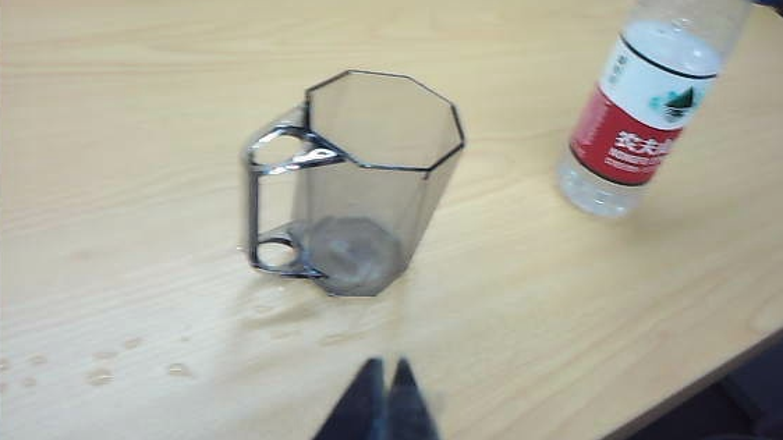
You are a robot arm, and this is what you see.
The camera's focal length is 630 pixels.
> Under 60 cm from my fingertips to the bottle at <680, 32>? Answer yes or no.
yes
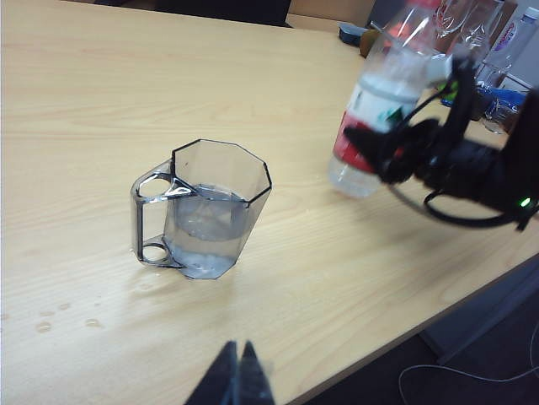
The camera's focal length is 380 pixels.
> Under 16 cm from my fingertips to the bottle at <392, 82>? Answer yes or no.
no
